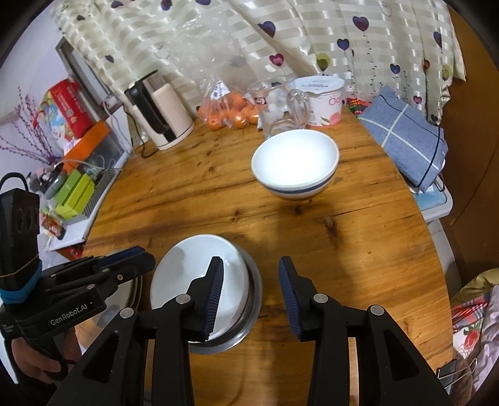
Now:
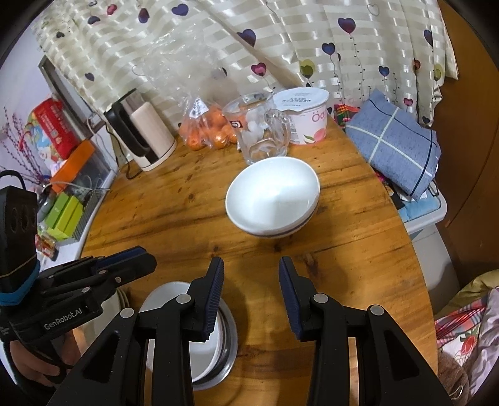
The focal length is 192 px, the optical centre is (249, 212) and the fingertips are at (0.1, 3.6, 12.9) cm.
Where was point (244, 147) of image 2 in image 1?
[265, 125]
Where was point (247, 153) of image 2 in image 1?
[268, 130]
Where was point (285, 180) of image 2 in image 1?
[307, 148]
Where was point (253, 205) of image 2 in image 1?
[277, 168]
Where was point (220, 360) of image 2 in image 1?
[236, 325]
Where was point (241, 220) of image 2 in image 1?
[266, 179]
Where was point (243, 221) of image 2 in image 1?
[268, 180]
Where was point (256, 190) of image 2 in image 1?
[280, 155]
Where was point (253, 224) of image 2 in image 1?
[277, 184]
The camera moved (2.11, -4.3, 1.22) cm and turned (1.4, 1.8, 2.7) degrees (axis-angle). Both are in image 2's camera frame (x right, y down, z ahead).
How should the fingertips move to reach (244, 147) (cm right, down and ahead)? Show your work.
Match in image 1: (265, 125)
Lens distortion: too large to triangulate
Depth by eye ≈ 31.7 cm
Right of the camera ≈ -0.8 cm
Down from the camera ≈ -11.0 cm
From the fingertips = (right, down, depth) − fingertips = (-0.8, -11.0, 31.7) − (0.1, 3.6, 12.9) = (-0.9, -14.6, 18.8) cm
If I closed now, would that point be between the fingertips? no
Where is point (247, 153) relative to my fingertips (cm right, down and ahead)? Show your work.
Match in image 1: (268, 130)
Lens distortion: too large to triangulate
Depth by eye ≈ 32.7 cm
Right of the camera ≈ -0.4 cm
Down from the camera ≈ -10.2 cm
From the fingertips = (right, down, depth) − fingertips = (-0.4, -10.2, 32.7) − (0.1, 3.6, 12.9) = (-0.5, -13.8, 19.8) cm
If I closed now, would that point be between the fingertips? no
